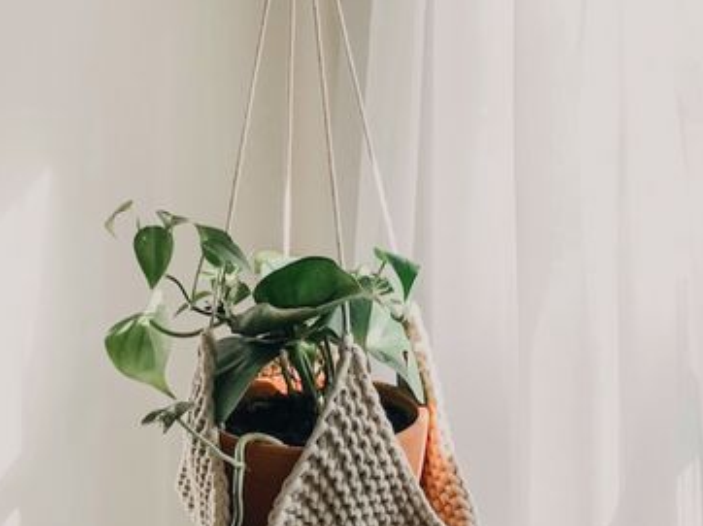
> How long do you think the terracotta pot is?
11.0 cm
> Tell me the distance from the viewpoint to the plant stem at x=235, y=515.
90.3 cm
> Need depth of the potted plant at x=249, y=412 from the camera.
99.5 cm
